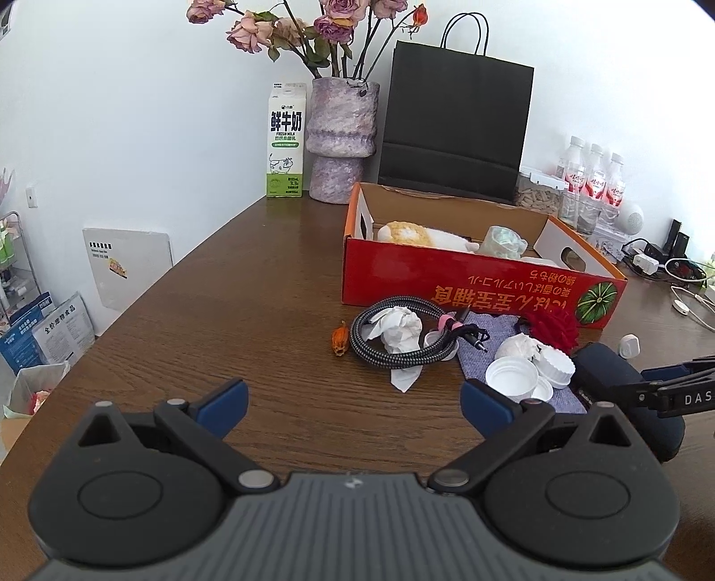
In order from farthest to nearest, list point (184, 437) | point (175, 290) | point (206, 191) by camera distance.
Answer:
point (206, 191) → point (175, 290) → point (184, 437)

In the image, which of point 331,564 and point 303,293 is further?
point 303,293

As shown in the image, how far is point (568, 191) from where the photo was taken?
1.812ft

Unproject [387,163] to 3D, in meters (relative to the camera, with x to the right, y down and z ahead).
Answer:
(0.059, -0.244, 0.566)

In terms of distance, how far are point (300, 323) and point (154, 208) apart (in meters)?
0.768

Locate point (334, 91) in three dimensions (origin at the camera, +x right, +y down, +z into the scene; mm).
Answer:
(-36, -359, 497)

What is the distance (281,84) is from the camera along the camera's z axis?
0.544 metres

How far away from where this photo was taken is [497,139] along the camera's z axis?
50.5 centimetres

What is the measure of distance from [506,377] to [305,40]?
59.6 cm

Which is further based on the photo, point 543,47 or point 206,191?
point 206,191

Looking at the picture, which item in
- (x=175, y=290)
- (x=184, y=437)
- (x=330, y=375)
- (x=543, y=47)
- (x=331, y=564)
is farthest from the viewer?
(x=543, y=47)

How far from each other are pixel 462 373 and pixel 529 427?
0.188 metres

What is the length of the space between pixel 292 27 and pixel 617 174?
2.454 ft

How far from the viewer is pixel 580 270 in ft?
1.271

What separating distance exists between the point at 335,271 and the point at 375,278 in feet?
0.296

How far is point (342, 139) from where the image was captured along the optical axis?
54.2 centimetres

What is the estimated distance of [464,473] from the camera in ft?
0.198

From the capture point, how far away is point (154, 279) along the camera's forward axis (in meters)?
0.921

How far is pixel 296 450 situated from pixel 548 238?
49.4 cm

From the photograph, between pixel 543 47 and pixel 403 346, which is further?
pixel 543 47

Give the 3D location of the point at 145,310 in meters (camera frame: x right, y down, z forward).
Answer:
(-0.212, 0.011, 0.291)

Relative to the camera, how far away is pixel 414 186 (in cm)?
57.9

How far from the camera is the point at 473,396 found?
124 mm
